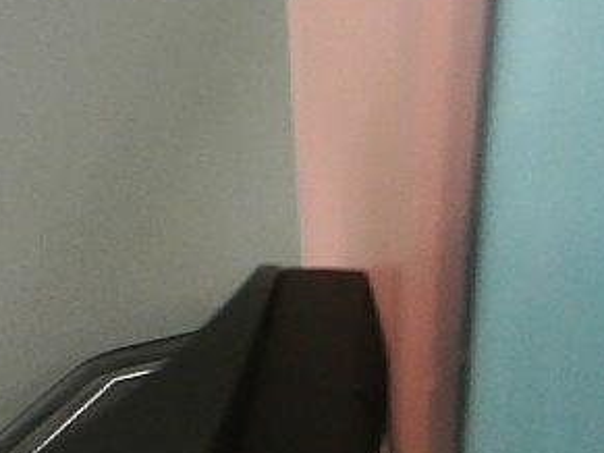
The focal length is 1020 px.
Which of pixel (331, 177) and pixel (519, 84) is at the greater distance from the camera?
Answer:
pixel (331, 177)
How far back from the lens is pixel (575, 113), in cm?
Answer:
7.5
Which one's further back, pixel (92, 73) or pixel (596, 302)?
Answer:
pixel (92, 73)
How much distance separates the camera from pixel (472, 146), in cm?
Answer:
8.6
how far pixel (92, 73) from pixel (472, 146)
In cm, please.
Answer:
90.6
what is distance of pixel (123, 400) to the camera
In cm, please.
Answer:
9.0
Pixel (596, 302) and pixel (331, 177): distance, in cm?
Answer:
5.9
